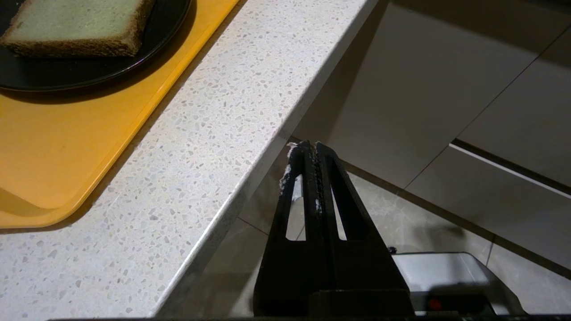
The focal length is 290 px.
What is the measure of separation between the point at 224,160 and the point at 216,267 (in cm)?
86.7

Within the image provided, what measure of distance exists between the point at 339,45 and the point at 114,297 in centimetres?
26.5

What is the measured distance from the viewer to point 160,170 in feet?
0.695

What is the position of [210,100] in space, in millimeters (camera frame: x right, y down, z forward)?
(-61, -52, 237)

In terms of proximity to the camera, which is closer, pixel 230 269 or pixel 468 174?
pixel 468 174

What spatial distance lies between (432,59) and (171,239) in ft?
1.811

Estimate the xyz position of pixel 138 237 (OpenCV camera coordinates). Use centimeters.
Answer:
(-9.7, 4.9, 19.2)

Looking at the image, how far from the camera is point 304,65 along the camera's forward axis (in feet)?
0.826

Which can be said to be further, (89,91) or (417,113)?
(417,113)

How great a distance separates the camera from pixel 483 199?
2.644 feet

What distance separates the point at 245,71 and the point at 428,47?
0.425 m

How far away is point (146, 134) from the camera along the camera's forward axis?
0.735 ft

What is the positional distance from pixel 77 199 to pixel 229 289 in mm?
851

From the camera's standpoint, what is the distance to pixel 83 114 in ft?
0.770

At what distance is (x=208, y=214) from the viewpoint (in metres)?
0.199

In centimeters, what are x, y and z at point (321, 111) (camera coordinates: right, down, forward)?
(11.0, -15.7, 87.5)

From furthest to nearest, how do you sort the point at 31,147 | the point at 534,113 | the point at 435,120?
the point at 435,120 → the point at 534,113 → the point at 31,147

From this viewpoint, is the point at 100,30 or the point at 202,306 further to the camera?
the point at 202,306

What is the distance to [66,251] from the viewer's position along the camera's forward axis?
18.9 centimetres

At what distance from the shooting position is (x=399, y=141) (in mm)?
796

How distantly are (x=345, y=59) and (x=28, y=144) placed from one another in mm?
587

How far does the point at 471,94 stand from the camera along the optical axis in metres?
0.560

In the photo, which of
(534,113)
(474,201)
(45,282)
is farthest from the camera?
(474,201)
